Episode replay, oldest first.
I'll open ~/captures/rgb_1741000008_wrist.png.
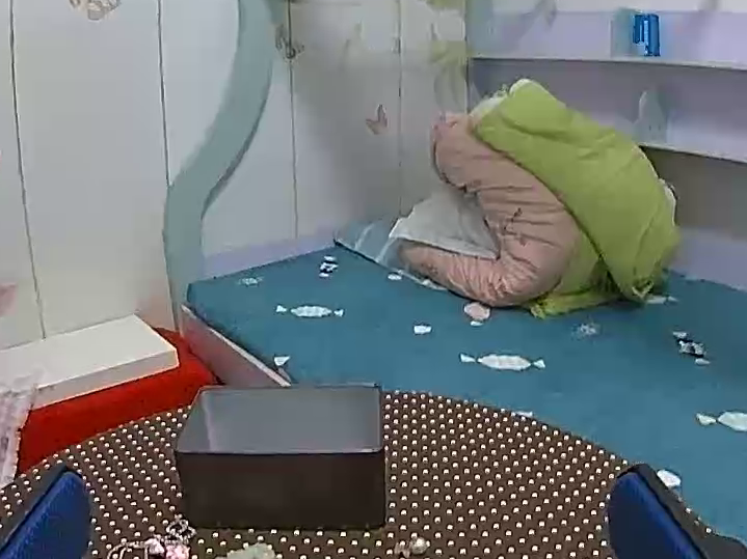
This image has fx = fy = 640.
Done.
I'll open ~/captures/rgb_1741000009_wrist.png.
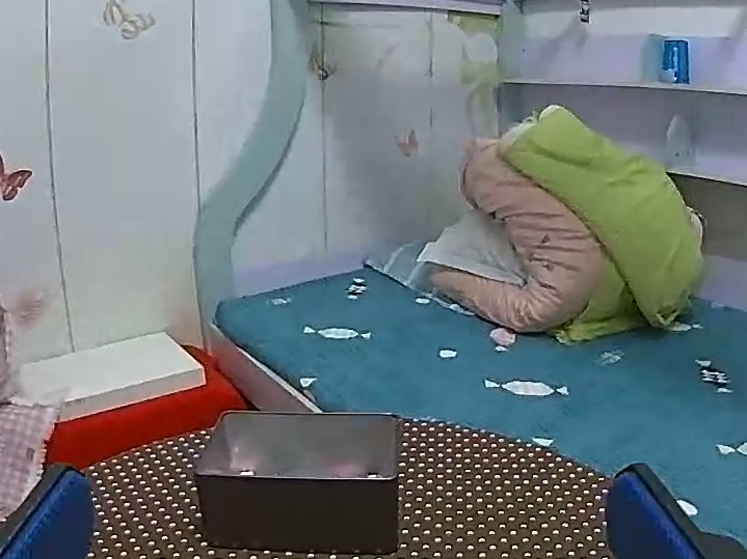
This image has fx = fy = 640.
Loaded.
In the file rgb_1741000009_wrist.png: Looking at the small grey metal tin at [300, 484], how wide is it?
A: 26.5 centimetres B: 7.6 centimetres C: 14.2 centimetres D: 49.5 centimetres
C
